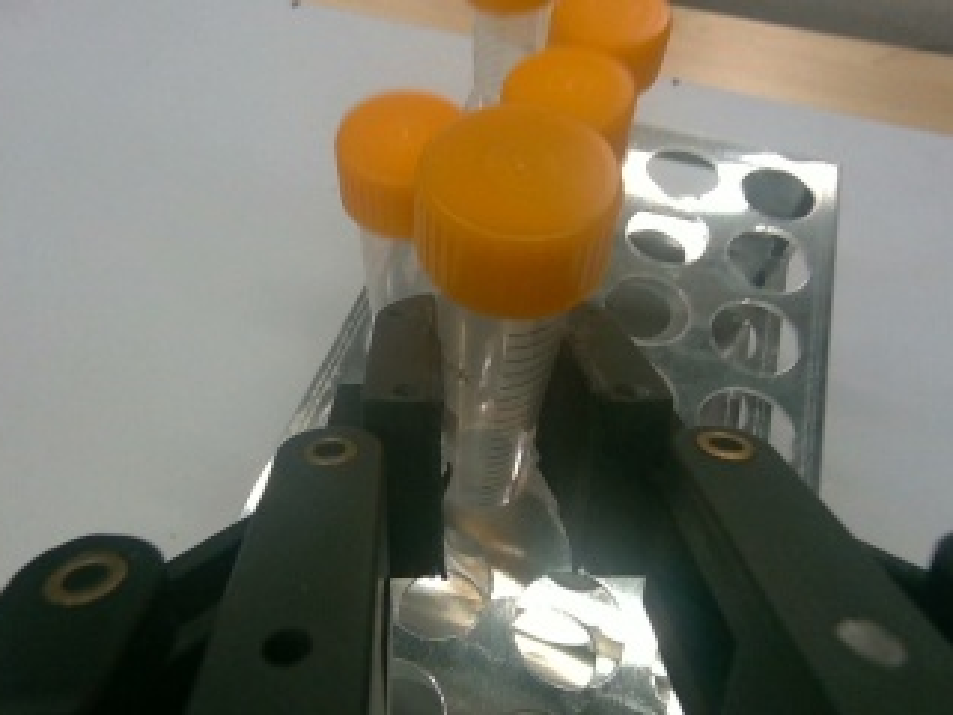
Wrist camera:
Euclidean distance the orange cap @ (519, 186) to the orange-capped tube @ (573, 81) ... 3.8 centimeters
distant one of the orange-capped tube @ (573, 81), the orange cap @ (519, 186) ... the orange-capped tube
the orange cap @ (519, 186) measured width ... 1.8 centimeters
